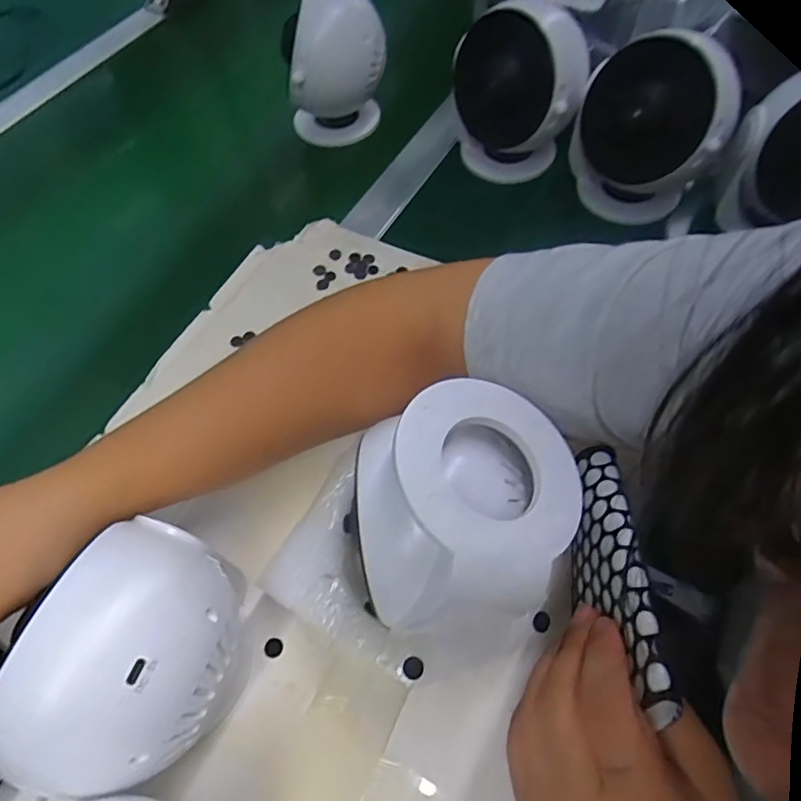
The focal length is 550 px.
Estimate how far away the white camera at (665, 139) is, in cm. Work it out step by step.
Edge pixels: (655, 30), (655, 221)
Actual size ≈ 14.8 cm
Size in the image = 221 - 30 = 191 px
Depth = focal length * actual size / size in the image = 550 * 14.8 / 191 = 42.6 cm
